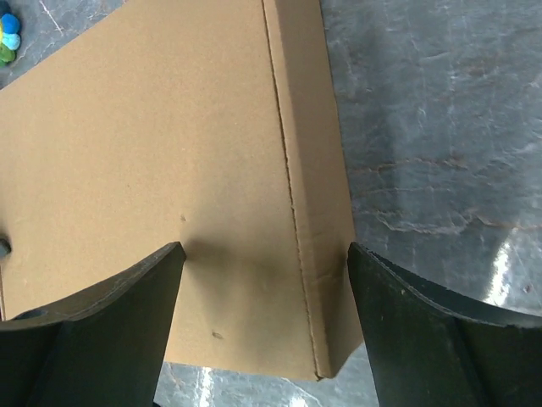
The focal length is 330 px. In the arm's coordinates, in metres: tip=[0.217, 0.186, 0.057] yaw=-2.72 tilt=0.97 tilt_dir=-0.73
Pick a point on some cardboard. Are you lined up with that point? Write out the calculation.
Cardboard: pixel (181, 123)
Going straight down, the gripper lands at: (265, 250)
Offset right in the picture ≈ -0.035 m
Offset up in the picture ≈ 0.059 m
Picture right, in the arm's axes = (cos(yaw), sin(yaw)) = (cos(-2.72), sin(-2.72)) = (-0.912, -0.409)
Picture up, in the arm's axes = (-sin(yaw), cos(yaw)) = (0.409, -0.912)
Move = offset right · picture right + offset up · picture up = -0.035 · (-0.912, -0.409) + 0.059 · (0.409, -0.912) = (0.056, -0.039) m
New position = tip + move = (0.217, 0.186) + (0.056, -0.039) = (0.273, 0.147) m
Distance to move = √(0.056² + (-0.039)²) = 0.068 m
Lined up (within 0.02 m)? 0.068 ≥ 0.02, so no
